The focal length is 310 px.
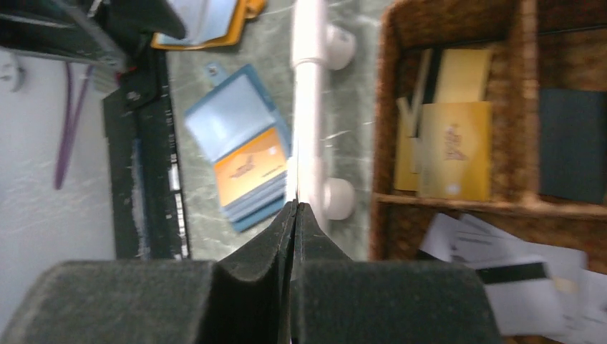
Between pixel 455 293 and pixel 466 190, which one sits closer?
pixel 455 293

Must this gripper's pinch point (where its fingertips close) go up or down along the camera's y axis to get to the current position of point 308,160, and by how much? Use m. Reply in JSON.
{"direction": "up", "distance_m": 0.027}

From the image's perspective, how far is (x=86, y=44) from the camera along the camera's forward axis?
21.5 centimetres

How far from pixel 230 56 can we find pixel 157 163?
168mm

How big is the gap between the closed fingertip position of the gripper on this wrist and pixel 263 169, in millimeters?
170

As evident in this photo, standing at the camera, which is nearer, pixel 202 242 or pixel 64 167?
pixel 202 242

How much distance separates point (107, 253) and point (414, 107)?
1.393ft

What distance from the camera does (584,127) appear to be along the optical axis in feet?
0.77

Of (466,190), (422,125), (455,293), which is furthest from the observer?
(422,125)

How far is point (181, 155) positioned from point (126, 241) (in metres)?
0.13

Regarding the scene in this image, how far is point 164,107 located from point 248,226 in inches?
8.41

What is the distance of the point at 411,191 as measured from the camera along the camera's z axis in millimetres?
278

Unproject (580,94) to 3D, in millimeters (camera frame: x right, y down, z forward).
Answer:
(211, -59, 239)

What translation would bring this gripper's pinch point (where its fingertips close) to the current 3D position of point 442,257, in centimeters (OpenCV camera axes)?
(11.6, 5.4, 10.7)

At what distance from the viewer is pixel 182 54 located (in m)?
0.43

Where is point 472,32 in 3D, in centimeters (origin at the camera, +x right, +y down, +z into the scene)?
(14.1, -11.9, 26.5)

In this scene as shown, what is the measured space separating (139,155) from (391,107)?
1.120 ft

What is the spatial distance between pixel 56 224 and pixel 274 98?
1.315 ft

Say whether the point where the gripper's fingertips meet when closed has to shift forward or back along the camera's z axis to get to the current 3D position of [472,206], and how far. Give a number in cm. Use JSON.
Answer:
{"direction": "forward", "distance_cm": 4.7}

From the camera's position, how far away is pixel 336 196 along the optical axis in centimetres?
26.7

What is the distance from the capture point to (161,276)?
0.03m

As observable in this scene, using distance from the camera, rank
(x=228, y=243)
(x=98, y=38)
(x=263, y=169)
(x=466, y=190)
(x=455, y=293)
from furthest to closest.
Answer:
(x=228, y=243) > (x=263, y=169) > (x=466, y=190) > (x=98, y=38) > (x=455, y=293)

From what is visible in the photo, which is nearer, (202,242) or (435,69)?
(435,69)

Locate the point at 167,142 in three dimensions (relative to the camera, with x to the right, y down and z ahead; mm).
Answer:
(-187, -37, 408)

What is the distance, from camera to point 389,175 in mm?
264

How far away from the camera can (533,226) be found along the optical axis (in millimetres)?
237

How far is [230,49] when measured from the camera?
15.48 inches
